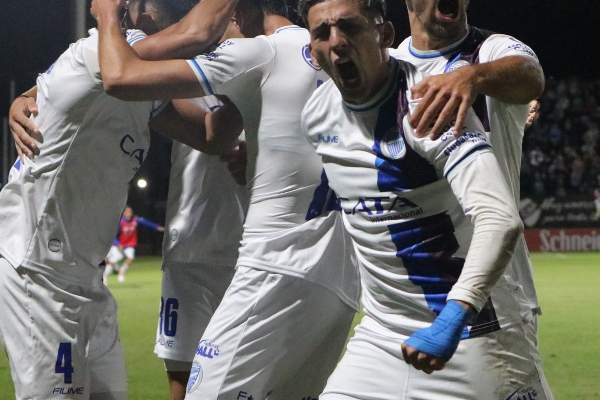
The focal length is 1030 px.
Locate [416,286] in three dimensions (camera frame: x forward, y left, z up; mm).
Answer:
(3267, -367, -272)

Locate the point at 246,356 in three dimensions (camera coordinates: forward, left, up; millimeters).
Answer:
(3855, 196, -576)

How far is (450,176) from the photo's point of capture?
302cm

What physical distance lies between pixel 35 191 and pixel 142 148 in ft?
1.54

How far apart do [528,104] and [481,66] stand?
34cm

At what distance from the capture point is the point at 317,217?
4043mm

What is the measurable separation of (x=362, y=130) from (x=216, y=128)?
3.37 feet

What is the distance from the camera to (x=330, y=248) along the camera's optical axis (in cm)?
403

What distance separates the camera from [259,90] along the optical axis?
13.1ft

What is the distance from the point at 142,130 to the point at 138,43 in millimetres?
457

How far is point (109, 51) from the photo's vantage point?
3808 millimetres

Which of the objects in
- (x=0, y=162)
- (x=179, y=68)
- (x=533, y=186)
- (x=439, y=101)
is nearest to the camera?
(x=439, y=101)

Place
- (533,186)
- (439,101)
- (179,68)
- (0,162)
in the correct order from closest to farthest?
(439,101), (179,68), (533,186), (0,162)

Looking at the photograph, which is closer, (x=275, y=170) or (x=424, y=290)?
(x=424, y=290)

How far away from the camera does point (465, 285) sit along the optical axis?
287 cm

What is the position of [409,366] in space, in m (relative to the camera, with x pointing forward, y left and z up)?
(3.26, -0.34, -0.52)

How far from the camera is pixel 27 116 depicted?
14.5 feet

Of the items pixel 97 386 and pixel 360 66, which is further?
pixel 97 386

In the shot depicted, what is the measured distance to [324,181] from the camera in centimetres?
402

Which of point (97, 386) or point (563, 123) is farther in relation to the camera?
point (563, 123)

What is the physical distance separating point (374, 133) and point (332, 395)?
0.85 metres

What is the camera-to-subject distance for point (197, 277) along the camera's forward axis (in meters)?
4.84

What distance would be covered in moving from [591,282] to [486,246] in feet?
62.6
